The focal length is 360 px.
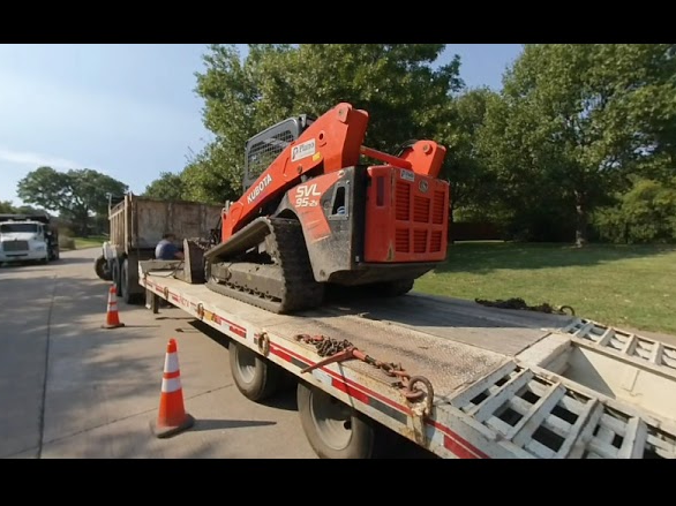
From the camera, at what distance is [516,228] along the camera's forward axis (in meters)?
31.9

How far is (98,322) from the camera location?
6962mm

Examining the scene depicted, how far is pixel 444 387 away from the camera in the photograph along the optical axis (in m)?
2.11

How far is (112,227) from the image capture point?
1124 cm

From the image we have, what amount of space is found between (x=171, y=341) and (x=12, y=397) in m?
2.16

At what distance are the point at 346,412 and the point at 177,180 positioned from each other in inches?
2356

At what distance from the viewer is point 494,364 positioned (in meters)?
2.53

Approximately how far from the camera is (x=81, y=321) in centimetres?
709

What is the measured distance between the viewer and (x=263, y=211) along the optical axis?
16.9 ft

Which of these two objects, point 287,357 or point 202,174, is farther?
point 202,174

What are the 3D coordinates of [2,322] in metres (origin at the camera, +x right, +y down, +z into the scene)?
(-6.49, 1.34, 6.99)

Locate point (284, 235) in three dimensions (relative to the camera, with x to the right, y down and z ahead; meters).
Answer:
(-0.59, -0.19, 3.91)

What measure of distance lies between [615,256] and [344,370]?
18.2 metres

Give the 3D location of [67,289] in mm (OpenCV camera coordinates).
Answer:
(-8182, 1113, 10901)

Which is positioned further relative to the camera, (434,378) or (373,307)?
(373,307)

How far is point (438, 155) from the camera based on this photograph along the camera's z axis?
13.8 feet

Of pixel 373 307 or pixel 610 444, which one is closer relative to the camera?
pixel 610 444

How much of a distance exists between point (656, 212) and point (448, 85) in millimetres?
22185

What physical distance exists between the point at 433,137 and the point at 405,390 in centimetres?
1311

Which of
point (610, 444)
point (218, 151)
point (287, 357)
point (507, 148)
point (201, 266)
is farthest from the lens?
point (507, 148)

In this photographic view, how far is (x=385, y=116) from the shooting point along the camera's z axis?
12.9 meters

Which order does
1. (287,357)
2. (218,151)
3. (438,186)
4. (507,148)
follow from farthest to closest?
1. (507,148)
2. (218,151)
3. (438,186)
4. (287,357)

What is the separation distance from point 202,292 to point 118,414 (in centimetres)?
199
